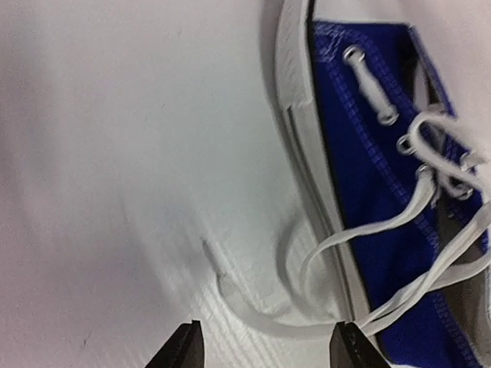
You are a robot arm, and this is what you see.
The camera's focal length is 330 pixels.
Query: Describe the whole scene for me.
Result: A dark blue canvas shoe with white laces and a white sole edge sits on a pale, plain surface at the right of the view. Its laces hang loose, and one trails out onto the surface. Two black gripper fingertips show at the bottom edge.
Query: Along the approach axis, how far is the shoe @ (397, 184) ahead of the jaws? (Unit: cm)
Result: 7.6 cm
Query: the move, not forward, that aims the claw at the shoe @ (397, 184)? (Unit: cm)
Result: right: 6.2 cm / up: 1.2 cm
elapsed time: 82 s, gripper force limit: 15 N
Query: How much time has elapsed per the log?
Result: The elapsed time is 82 s.
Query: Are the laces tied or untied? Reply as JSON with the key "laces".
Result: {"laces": "untied"}
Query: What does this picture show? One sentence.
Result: A close-up of part of a blue lace-up shoe on a light surface, with the dark tips of a gripper near a loose white lace.
